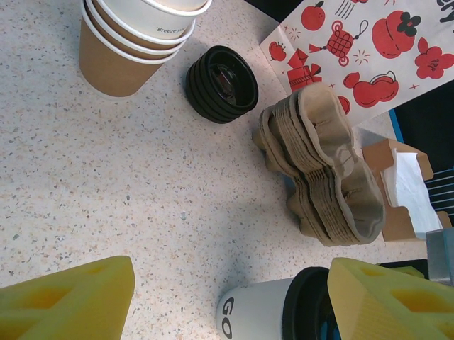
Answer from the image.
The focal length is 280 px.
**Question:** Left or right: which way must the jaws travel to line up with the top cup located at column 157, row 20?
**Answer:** Left.

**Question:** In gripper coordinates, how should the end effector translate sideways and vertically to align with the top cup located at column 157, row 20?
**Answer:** Left 54 mm / up 79 mm.

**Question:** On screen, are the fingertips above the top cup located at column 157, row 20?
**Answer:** No.

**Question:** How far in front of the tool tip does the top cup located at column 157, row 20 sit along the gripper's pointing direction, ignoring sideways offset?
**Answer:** ~156 mm.

